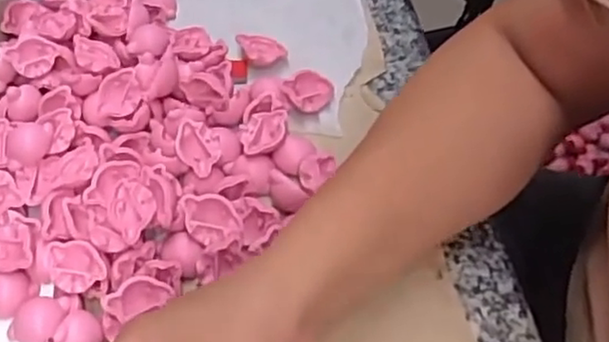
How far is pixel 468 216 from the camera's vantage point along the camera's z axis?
0.383 meters

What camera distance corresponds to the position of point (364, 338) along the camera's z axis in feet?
1.227

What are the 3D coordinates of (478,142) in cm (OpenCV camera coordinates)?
(8.5, -1.6, 35.8)

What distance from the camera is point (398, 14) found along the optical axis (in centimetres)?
49.1

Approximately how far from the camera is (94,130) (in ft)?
1.373

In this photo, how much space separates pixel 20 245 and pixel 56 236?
0.022 metres

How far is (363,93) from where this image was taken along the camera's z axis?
45.5cm

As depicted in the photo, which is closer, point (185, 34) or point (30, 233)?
point (30, 233)

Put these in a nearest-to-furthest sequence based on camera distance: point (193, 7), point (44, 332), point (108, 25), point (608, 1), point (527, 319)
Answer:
point (608, 1) < point (44, 332) < point (527, 319) < point (108, 25) < point (193, 7)

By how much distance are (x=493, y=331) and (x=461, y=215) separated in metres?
0.060

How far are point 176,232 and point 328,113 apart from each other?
5.13 inches

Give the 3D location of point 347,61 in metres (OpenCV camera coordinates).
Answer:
(0.028, -0.076, 0.463)

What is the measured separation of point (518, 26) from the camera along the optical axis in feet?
1.255

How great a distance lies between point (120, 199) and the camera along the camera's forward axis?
37.6 centimetres

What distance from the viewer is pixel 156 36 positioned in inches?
17.55

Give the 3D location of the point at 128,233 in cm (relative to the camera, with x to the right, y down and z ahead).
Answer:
(-10.1, 3.6, 36.9)

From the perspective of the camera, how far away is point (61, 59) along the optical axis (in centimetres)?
42.5

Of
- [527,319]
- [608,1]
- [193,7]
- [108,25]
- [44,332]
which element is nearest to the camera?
[608,1]

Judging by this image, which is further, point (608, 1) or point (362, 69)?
point (362, 69)

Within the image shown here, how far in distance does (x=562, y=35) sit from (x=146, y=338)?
0.255 metres

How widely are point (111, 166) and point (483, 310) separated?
0.718ft

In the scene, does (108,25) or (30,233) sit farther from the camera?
(108,25)

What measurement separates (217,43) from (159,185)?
133 millimetres
